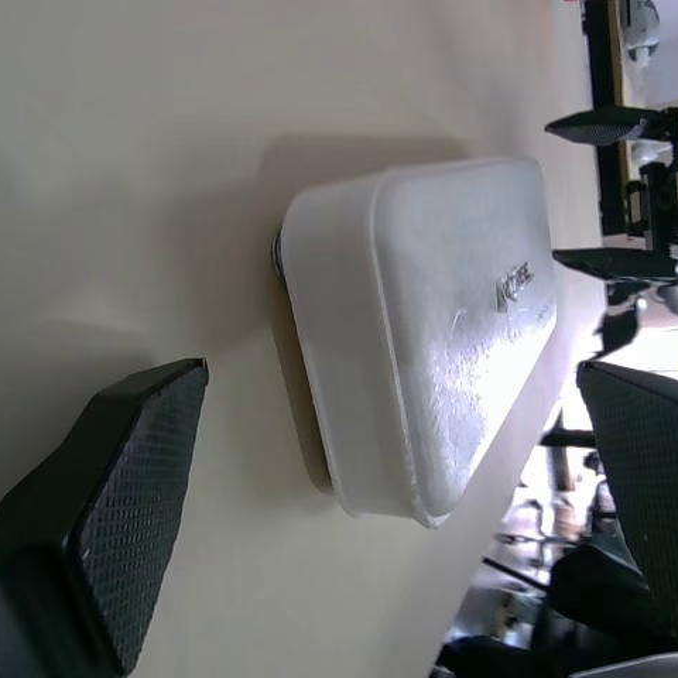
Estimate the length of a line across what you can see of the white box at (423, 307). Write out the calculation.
True size ≈ 7.8 cm
Opposite edges: (401, 168), (455, 506)
Size in the image = √((455 − 401)² + (506 − 168)²) = 342 px
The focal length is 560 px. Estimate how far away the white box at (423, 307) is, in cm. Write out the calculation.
Depth = focal length × true size / size in the image = 560 × 7.8 / 342 = 12.8 cm
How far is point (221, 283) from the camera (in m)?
0.114
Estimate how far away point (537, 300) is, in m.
0.218
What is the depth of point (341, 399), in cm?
12.6
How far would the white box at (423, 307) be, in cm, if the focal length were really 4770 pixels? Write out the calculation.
Depth = focal length × true size / size in the image = 4770 × 7.8 / 342 = 108.8 cm
